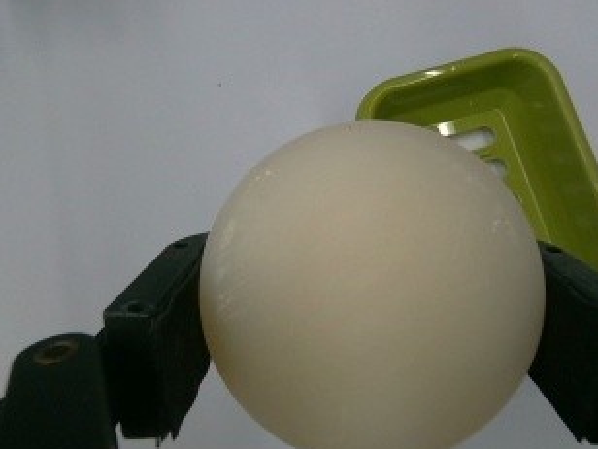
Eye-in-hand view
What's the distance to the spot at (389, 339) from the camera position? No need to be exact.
0.07 m
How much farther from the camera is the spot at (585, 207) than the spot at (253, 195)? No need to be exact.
0.10 m
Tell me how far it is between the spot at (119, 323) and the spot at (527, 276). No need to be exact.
0.07 m
